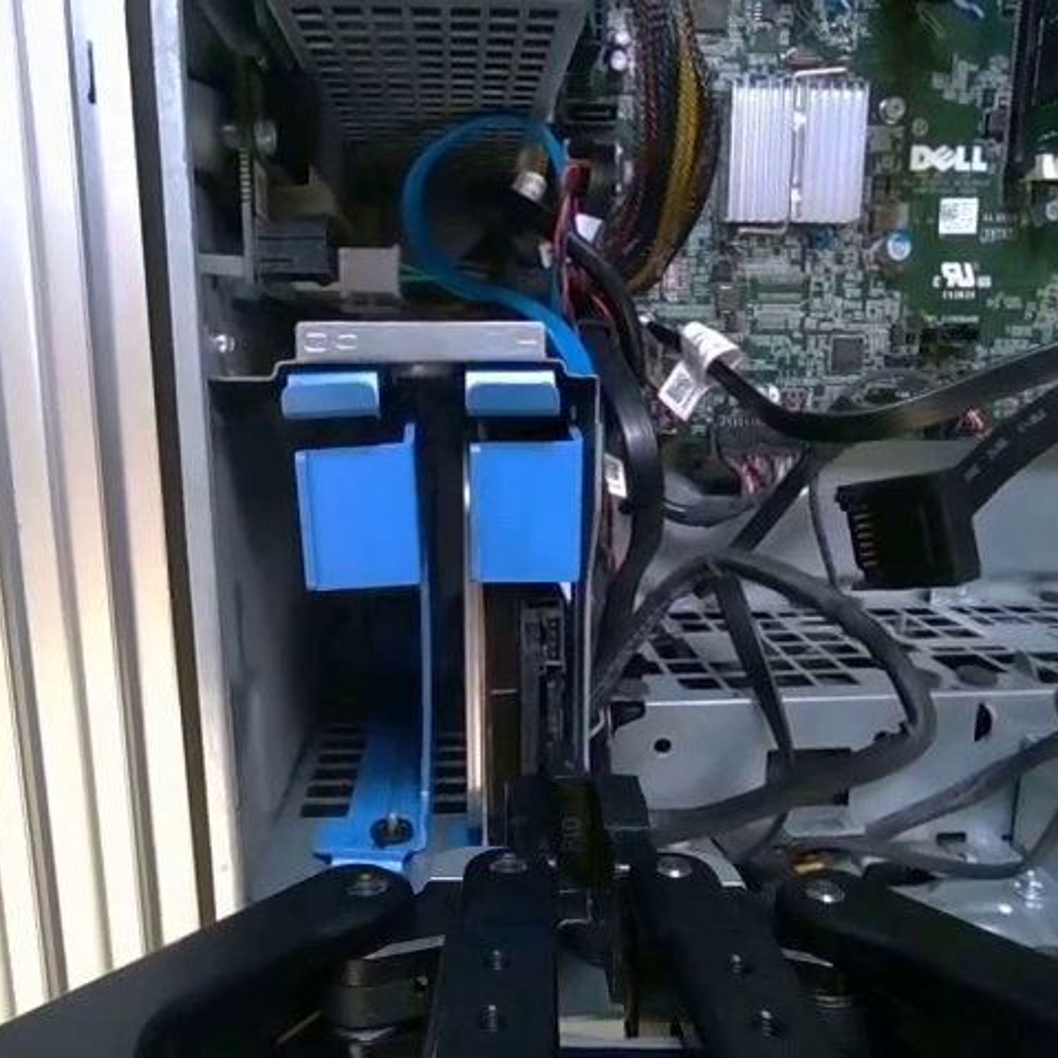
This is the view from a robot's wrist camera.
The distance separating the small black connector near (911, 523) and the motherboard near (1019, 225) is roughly 24 cm.
